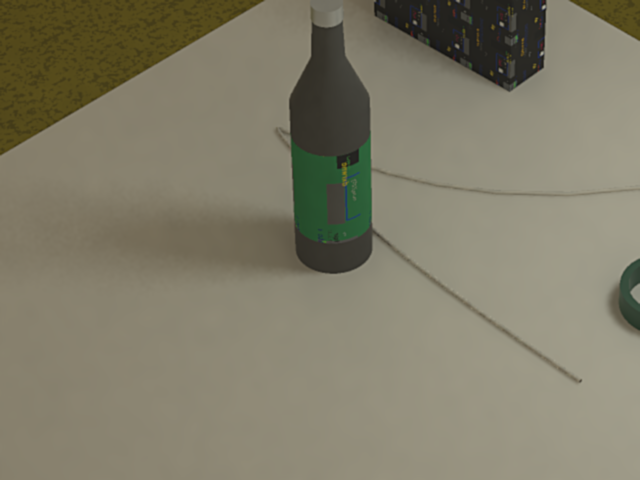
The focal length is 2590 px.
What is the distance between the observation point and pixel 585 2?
4.372 metres

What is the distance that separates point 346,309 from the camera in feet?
8.124

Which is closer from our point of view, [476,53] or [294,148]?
[294,148]

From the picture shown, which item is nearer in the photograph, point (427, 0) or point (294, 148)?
point (294, 148)

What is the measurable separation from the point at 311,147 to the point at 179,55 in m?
0.405

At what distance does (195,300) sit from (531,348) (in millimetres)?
328

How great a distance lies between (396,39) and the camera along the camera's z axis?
2784 mm

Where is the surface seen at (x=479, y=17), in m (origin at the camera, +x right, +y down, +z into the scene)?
(0.165, -0.231, 2.683)

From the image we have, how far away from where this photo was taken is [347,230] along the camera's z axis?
2.479 metres

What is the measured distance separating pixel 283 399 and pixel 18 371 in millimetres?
253

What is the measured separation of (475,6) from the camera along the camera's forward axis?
2.679 m

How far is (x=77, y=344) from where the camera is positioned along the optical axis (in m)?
2.451

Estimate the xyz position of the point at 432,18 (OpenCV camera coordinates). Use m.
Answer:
(0.119, -0.235, 2.742)

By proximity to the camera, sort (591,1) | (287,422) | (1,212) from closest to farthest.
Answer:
(287,422) < (1,212) < (591,1)

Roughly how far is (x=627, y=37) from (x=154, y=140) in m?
0.525

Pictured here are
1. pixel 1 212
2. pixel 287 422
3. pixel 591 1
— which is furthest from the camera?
pixel 591 1

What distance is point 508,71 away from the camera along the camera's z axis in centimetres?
269.5

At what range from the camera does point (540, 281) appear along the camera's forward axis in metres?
2.498

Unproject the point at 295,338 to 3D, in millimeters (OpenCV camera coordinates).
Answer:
(-23, 93, 2449)

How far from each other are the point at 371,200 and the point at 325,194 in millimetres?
65

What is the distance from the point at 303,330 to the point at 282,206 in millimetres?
179

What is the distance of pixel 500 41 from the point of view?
2.679 meters
